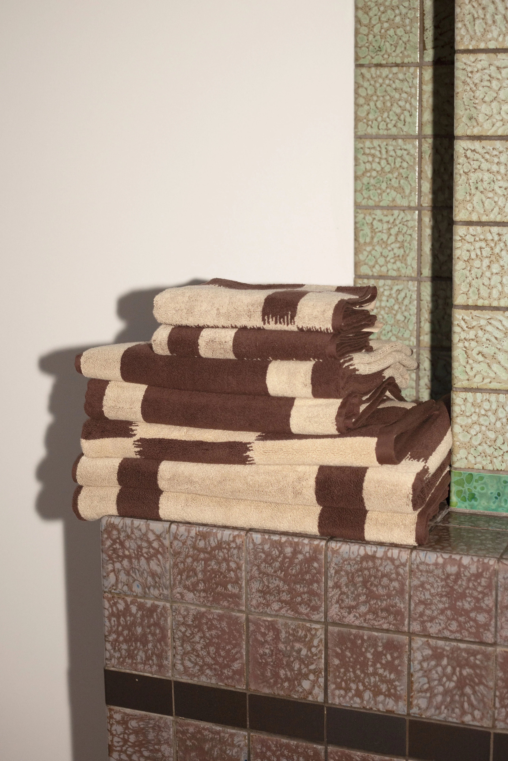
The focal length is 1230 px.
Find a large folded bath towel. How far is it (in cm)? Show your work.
Pixel: (261, 514)
Endpoints: (72, 502), (426, 523)
Apparent span = √((426 − 72)² + (523 − 502)²) = 355 px
Actual span ≈ 44.5 cm
Depth = focal length × actual span / apparent span = 1230 × 44.5 / 355 = 154.2 cm
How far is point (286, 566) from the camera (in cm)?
152.5
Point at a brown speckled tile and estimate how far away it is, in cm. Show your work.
Pixel: (453, 595)
Endpoints: (414, 550), (492, 641)
Apparent span = √((492 − 414)² + (641 − 550)²) = 120 px
Actual span ≈ 14.3 cm
Depth = focal length × actual span / apparent span = 1230 × 14.3 / 120 = 146.6 cm
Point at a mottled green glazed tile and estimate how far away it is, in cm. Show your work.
Pixel: (437, 100)
Endpoints: (437, 66), (437, 134)
Apparent span = 134 − 66 = 68 px
Actual span ≈ 10.0 cm
Depth = focal length × actual span / apparent span = 1230 × 10.0 / 68 = 180.9 cm
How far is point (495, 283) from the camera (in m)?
1.570
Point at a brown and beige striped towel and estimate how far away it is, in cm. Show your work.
Pixel: (279, 449)
Endpoints: (84, 446), (446, 434)
Apparent span = √((446 − 84)² + (446 − 434)²) = 362 px
Actual span ≈ 45.7 cm
Depth = focal length × actual span / apparent span = 1230 × 45.7 / 362 = 155.3 cm
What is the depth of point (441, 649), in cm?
147.4
